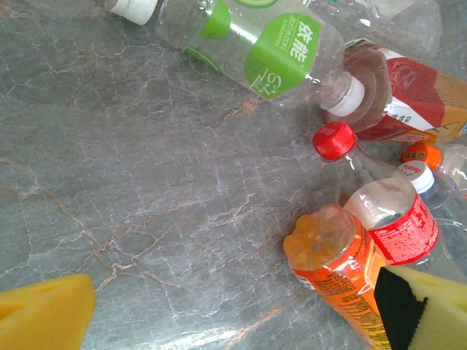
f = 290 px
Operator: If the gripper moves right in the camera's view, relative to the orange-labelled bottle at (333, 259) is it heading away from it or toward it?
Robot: Toward it
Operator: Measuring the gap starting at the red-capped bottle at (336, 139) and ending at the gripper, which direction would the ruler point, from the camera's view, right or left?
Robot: Left
